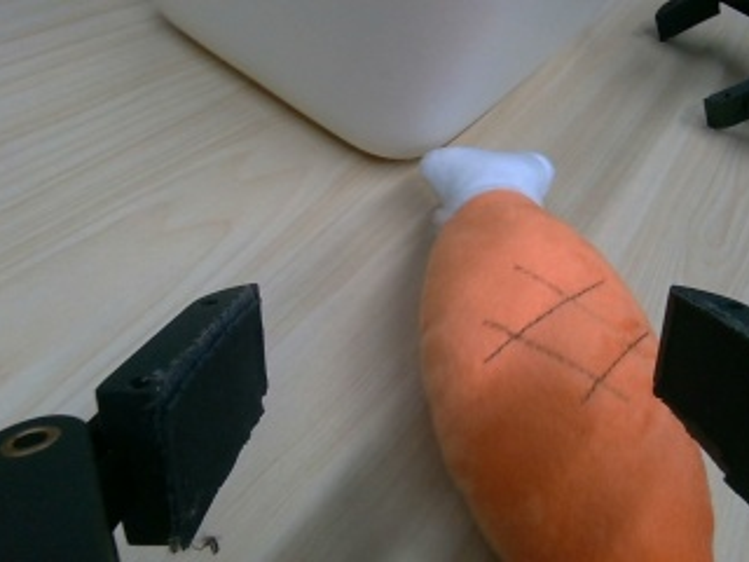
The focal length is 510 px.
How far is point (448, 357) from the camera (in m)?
0.134
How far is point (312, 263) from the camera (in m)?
0.188
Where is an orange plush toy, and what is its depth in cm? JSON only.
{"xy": [572, 460], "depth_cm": 11.6}
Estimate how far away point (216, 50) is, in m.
0.225
